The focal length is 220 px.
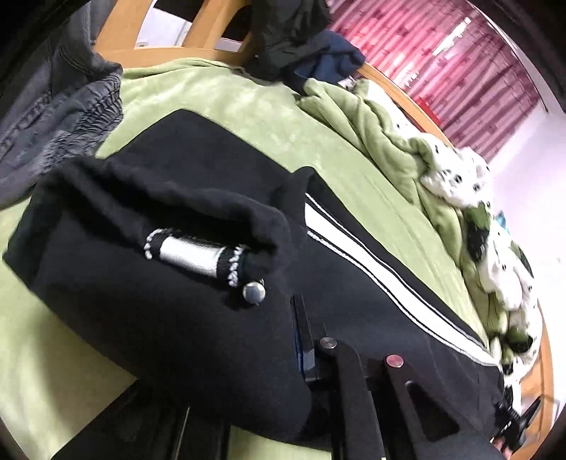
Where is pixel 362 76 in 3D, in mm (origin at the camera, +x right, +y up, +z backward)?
(310, 633, -587)

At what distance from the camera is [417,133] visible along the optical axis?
1.524 ft

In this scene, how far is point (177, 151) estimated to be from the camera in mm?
160

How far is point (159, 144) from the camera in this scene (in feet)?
0.50

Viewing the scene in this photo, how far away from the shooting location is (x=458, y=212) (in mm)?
519

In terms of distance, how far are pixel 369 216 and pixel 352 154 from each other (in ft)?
0.75

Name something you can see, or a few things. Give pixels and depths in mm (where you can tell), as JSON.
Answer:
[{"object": "green bed", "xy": [247, 106], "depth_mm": 338}, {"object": "metal snap", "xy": [253, 292]}]

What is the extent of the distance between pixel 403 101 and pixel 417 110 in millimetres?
64

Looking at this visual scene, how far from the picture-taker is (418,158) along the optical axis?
49.0cm

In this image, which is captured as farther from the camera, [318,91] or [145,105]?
[318,91]

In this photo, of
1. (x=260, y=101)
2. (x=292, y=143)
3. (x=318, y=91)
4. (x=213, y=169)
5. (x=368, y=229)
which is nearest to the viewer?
(x=213, y=169)

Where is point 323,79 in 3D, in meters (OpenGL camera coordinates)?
(0.148, 0.558, -0.565)

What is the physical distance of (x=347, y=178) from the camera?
1.218 feet

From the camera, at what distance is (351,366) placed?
0.202ft

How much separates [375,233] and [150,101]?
1.279 feet

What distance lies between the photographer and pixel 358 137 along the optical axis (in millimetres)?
513

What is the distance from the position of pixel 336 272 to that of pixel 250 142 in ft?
0.68

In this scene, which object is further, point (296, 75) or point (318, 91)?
point (296, 75)
